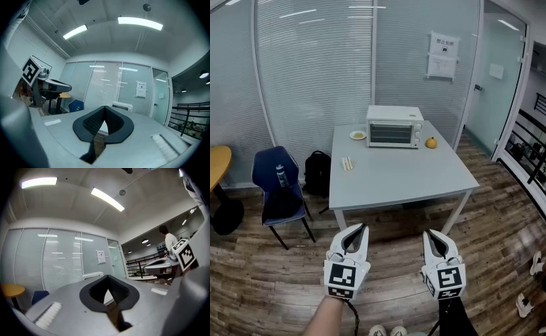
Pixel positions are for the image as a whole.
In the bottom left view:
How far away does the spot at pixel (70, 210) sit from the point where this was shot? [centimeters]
149.1cm or so.
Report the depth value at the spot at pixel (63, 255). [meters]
Roughly 1.042m.
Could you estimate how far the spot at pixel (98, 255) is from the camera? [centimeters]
Approximately 168.1cm.
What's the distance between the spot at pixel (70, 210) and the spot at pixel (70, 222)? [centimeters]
Somewhere around 78.7cm.
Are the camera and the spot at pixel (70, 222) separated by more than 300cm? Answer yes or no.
No.
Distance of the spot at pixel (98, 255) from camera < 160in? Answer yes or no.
Yes.
